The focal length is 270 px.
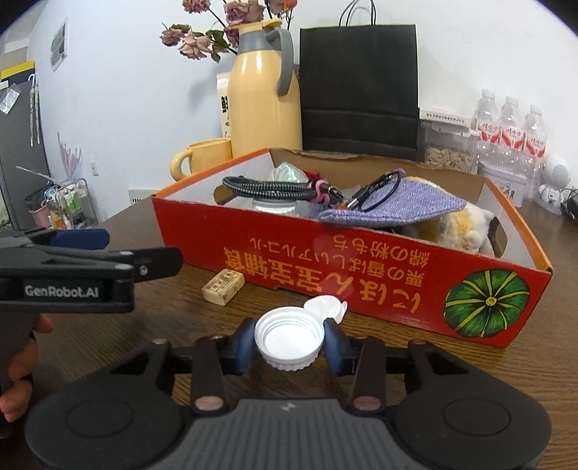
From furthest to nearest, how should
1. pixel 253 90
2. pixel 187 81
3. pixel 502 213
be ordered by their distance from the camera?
pixel 187 81 > pixel 253 90 > pixel 502 213

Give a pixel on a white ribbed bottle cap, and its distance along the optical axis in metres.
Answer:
(288, 338), 0.132 metres

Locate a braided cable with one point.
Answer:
(267, 190)

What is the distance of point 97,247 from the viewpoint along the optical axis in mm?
197

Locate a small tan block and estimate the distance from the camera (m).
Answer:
(223, 286), 0.209 m

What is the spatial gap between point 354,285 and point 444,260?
63mm

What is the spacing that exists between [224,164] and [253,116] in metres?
0.174

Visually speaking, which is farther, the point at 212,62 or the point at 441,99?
the point at 212,62

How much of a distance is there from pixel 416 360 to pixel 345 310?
104 mm

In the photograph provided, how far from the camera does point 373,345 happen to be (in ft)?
0.289

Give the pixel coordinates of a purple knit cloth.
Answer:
(408, 204)

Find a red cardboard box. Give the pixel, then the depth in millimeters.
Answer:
(361, 264), 164 millimeters

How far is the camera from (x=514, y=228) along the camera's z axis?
6.71 inches

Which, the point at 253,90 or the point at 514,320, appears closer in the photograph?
the point at 514,320

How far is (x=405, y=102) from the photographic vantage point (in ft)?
1.360

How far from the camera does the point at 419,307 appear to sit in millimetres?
161

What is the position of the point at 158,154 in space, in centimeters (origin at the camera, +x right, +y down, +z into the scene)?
(-53.2, -43.2, 93.4)

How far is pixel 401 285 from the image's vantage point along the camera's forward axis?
0.158 m

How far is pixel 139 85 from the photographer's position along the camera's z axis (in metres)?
0.787

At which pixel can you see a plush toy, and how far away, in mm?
[455, 224], 167 mm

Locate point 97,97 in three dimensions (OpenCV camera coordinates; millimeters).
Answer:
(-984, -836, 914)

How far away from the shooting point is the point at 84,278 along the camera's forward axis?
81mm
